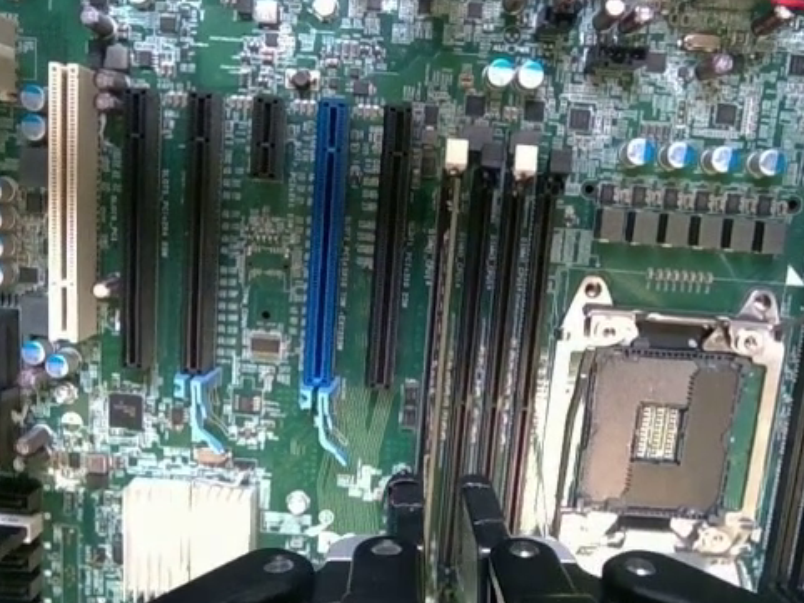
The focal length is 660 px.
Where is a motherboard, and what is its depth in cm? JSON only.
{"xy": [252, 278], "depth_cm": 21.8}
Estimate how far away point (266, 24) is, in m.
0.205
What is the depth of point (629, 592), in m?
0.096
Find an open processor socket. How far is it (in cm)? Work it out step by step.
Pixel: (663, 430)
Edges: (546, 415), (769, 443)
Apparent span = √((769 - 546)² + (443 - 415)²) = 225 px
Actual span ≈ 7.7 cm
Distance from the camera = focal length · actual span / apparent span = 660 · 7.7 / 225 = 22.6 cm
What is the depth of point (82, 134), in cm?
20.0
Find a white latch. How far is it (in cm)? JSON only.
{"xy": [456, 151], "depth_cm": 19.3}
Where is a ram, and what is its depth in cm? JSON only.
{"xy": [441, 395], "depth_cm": 22.0}
